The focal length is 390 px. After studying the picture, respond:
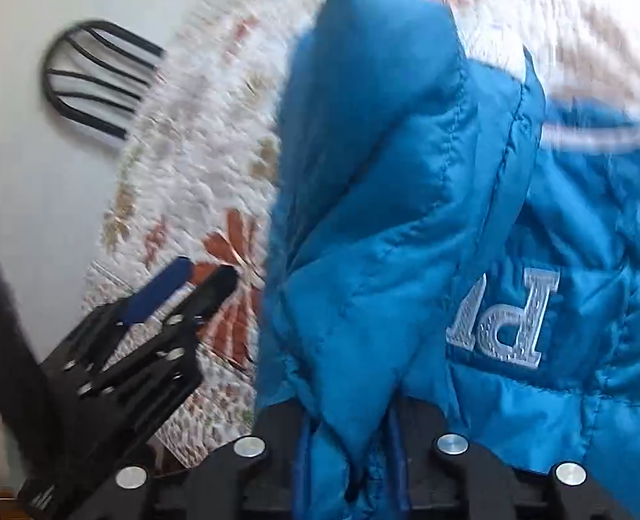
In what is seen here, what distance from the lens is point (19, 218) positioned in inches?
38.79

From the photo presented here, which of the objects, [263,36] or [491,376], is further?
[263,36]

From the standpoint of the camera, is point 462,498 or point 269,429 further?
point 269,429

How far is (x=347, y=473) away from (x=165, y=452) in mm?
384

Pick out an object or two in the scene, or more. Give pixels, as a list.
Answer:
- blue puffer jacket (476, 245)

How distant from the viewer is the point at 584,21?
0.692ft

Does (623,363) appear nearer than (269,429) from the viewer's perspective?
No

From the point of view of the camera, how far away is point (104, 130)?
110.6 centimetres

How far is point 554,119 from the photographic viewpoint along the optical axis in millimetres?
211

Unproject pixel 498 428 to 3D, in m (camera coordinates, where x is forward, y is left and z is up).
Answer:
(0.185, -0.098, -0.093)

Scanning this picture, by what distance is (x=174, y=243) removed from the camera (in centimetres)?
45.2

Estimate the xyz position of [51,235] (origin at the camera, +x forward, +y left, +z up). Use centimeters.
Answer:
(108.5, 90.3, 8.7)

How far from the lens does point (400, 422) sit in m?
0.09

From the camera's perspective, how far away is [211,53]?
53.2 cm

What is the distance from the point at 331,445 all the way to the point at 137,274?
482 mm

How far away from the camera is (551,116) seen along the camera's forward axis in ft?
0.70

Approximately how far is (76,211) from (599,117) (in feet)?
4.53

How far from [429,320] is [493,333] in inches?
5.13
